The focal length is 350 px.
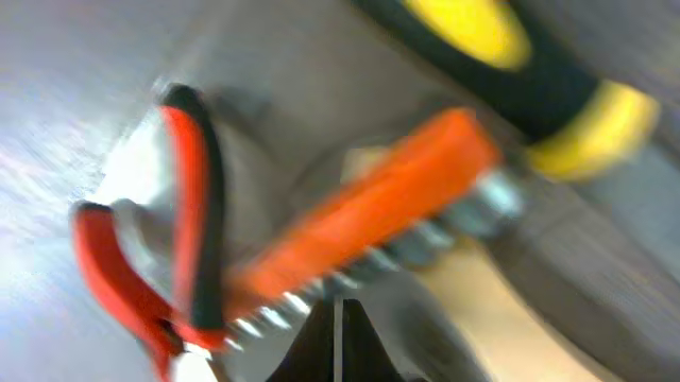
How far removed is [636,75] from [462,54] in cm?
5.2

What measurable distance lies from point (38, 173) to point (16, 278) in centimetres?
5.6

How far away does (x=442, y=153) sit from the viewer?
0.247 feet

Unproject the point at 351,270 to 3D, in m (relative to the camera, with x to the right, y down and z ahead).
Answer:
(0.004, 0.021, 0.090)

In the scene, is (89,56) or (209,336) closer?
(209,336)

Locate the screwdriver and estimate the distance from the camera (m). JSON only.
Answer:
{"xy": [510, 64], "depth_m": 0.077}

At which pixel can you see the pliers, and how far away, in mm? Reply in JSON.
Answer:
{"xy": [194, 255], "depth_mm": 100}

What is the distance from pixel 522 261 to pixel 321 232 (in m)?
0.063

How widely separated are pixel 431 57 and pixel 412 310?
0.078 m

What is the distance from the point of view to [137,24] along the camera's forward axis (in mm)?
128

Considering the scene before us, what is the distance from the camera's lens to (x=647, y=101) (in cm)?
9.0

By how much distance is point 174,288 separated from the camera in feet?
0.459

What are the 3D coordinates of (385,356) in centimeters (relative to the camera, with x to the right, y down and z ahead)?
(0.9, 3.1, 6.4)

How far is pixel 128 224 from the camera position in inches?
5.59

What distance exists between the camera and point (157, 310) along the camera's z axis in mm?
114

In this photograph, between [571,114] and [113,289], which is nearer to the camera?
[571,114]

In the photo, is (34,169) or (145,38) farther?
(34,169)

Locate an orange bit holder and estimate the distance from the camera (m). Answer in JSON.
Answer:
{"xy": [361, 216], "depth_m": 0.081}

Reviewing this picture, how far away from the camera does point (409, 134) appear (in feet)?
0.352

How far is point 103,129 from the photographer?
139mm
